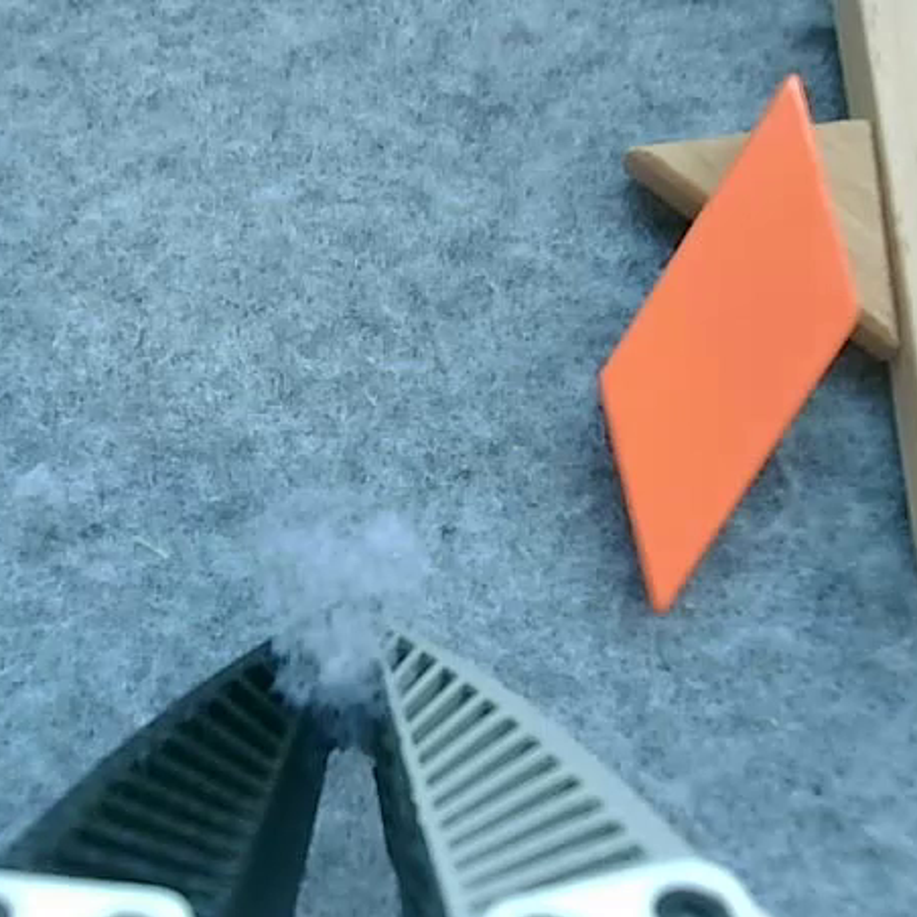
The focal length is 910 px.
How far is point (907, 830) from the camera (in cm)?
12.0
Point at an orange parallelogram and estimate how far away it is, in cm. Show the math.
Pixel: (733, 349)
Endpoints: (649, 294), (809, 395)
Apparent size = √((809 − 649)² + (395 − 294)²) = 189 px
True size ≈ 2.3 cm
Depth = focal length × true size ÷ apparent size = 910 × 2.3 ÷ 189 = 11.1 cm
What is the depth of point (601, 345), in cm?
13.2
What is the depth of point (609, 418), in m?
0.120
